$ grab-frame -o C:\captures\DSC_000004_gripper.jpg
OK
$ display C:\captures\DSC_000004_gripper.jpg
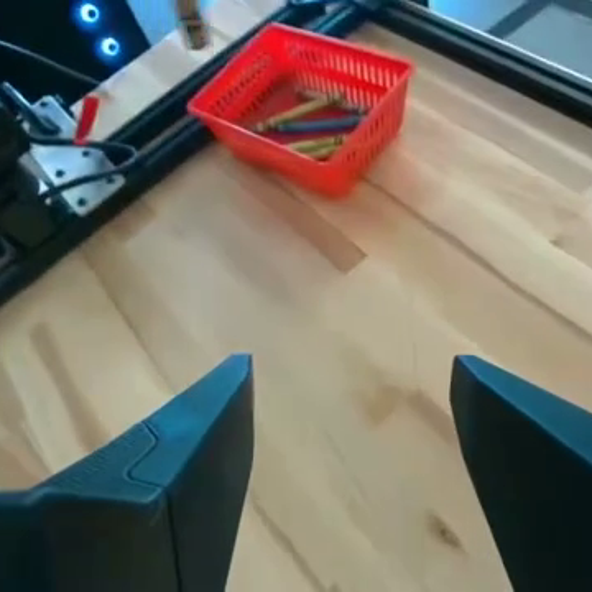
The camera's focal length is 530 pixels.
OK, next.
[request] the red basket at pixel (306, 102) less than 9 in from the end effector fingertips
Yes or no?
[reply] no
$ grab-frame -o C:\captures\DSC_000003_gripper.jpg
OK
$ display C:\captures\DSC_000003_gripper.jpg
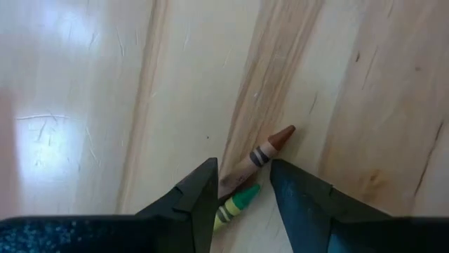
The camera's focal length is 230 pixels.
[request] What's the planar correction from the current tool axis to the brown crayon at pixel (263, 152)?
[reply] 0.3 in to the right, then 0.4 in up
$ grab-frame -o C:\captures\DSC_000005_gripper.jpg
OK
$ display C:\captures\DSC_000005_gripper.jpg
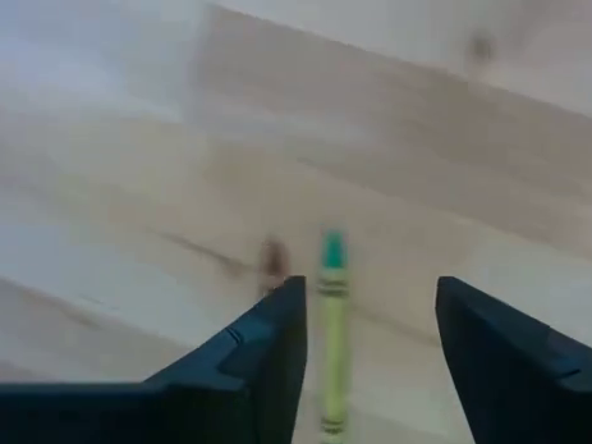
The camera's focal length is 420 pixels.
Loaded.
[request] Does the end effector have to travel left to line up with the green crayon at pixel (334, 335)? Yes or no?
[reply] yes
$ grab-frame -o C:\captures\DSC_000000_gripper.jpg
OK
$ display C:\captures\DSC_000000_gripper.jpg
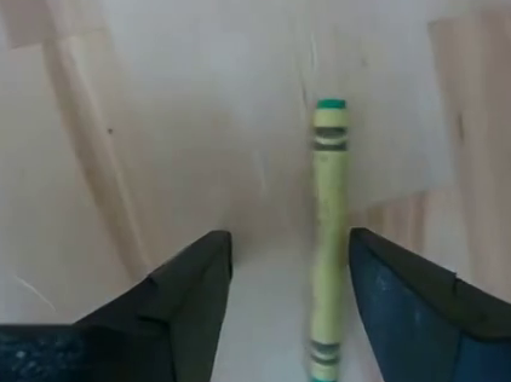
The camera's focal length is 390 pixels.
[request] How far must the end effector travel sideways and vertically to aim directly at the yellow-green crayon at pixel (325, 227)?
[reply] 0.3 in to the right, then 0.3 in up
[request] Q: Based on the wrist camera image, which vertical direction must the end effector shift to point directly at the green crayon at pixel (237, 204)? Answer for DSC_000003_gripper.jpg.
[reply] down
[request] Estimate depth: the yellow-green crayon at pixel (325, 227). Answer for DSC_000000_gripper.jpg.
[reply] roughly 4.0 in
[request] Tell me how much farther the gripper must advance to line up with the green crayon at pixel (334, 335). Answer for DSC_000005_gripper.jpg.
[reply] roughly 2.0 in
